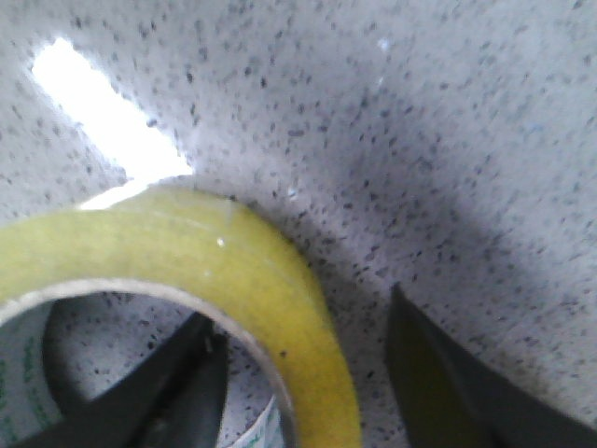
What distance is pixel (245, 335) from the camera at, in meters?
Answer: 0.101 meters
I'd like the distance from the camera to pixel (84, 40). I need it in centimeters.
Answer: 13.4 centimeters
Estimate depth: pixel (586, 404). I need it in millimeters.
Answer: 163 millimeters
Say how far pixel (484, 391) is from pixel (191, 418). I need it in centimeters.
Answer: 5.3 centimeters
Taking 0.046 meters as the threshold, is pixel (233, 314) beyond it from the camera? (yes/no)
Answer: yes
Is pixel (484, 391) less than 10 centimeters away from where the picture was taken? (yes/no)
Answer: yes
